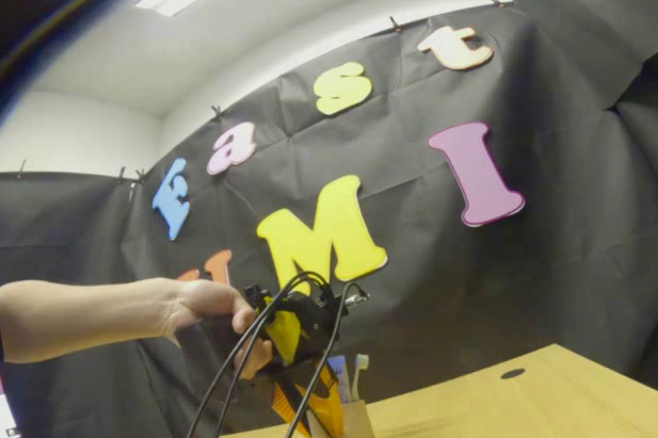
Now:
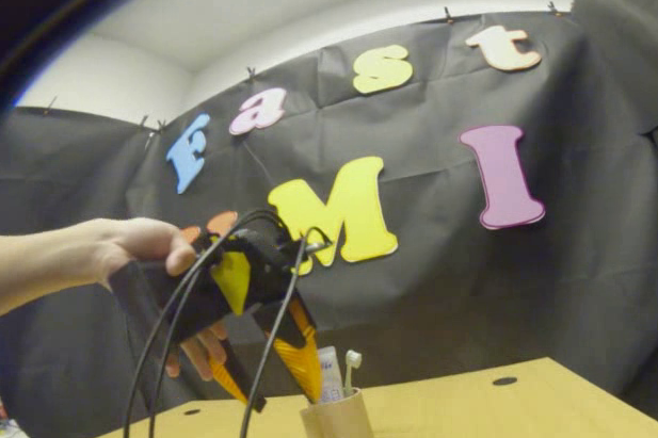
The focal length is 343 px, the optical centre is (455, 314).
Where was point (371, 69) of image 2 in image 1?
[331, 90]
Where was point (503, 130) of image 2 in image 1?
[469, 128]
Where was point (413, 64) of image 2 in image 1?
[370, 78]
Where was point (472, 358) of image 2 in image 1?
[479, 356]
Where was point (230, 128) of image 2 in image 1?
[208, 168]
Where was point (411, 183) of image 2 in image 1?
[390, 195]
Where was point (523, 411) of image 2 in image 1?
[530, 402]
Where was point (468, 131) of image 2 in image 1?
[435, 135]
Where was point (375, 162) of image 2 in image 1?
[352, 180]
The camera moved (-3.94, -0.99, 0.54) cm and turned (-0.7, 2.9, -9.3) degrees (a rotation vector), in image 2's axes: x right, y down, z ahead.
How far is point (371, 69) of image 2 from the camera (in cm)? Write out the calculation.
Same point in image 1: (331, 90)
Lens distortion: too large to triangulate
Depth by eye ≈ 85.8 cm
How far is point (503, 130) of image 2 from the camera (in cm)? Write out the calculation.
Same point in image 1: (469, 128)
Lens distortion: too large to triangulate
Depth by eye ≈ 75.1 cm
